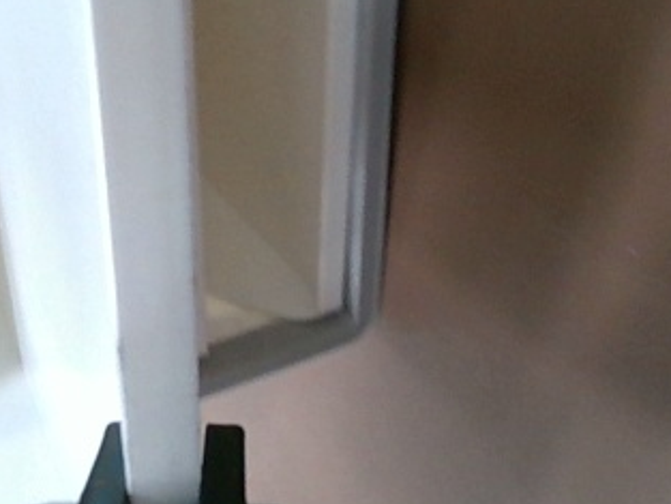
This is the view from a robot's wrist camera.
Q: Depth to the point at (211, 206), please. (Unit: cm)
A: 45.3 cm
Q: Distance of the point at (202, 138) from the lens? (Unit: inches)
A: 17.6 in
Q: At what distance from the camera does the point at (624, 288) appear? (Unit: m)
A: 0.257 m
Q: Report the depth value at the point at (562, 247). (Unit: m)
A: 0.276 m
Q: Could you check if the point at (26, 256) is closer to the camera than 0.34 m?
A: yes
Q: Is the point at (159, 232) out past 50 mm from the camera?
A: yes
